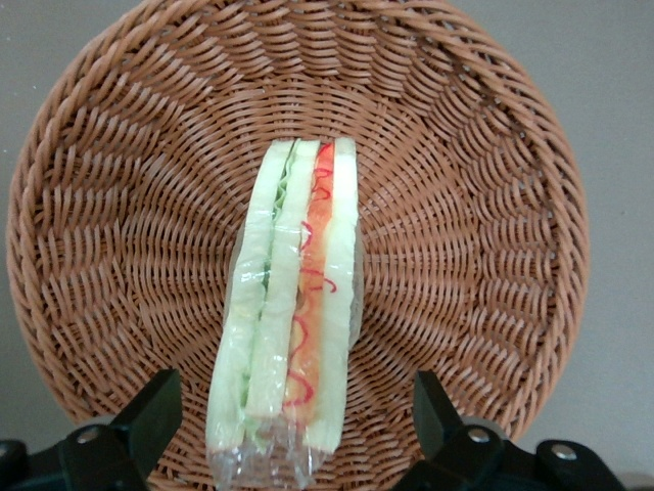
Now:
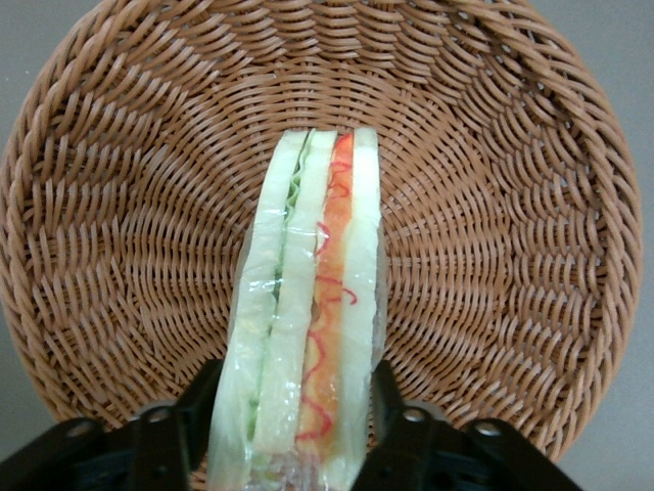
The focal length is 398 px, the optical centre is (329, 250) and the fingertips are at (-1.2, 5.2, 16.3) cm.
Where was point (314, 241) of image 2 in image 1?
[299, 238]
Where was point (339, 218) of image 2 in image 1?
[321, 217]
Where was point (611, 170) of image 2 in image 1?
[559, 174]
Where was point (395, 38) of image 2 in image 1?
[371, 58]
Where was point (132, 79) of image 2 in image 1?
[134, 94]
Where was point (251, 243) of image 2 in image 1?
[243, 240]
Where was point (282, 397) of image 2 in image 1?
[270, 368]
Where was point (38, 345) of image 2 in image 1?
[46, 338]
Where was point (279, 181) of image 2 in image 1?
[268, 185]
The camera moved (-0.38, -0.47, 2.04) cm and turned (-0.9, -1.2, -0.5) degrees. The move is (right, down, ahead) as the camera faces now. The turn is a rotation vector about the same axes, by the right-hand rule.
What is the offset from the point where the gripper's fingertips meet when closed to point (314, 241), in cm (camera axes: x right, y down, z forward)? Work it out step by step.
Match in image 1: (299, 238)
Lens distortion: small
With the camera's turn undone = (299, 238) rotated by (0.9, 1.2, 0.5) degrees = (307, 232)
Parallax in y = 232 - 241 = -9 px, too small to triangulate
Depth: about 14.9 cm
Right of the camera = (x - centre x) * depth / focal length = (314 - 329) * 14.9 / 398 = -0.6 cm
Down from the camera = (y - centre y) * depth / focal length = (241 - 250) * 14.9 / 398 = -0.3 cm
Offset = (right, down, depth) - fingertips = (-0.6, -0.3, 14.9) - (-1.2, 5.2, 16.3) = (0.6, -5.5, -1.4) cm
Between the fingers? no
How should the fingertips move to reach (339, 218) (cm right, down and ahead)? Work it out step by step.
Match in image 1: (321, 217)
Lens distortion: small
With the camera's turn undone = (321, 217) rotated by (0.9, 1.2, 0.5) degrees = (330, 211)
Parallax in x = 330 - 339 = -9 px, too small to triangulate
Depth: about 15.5 cm
Right of the camera = (x - centre x) * depth / focal length = (339 - 329) * 15.5 / 398 = 0.4 cm
Down from the camera = (y - centre y) * depth / focal length = (218 - 250) * 15.5 / 398 = -1.2 cm
Offset = (right, down, depth) - fingertips = (0.4, -1.2, 15.5) - (-1.2, 5.2, 16.3) = (1.6, -6.4, -0.8) cm
Between the fingers? no
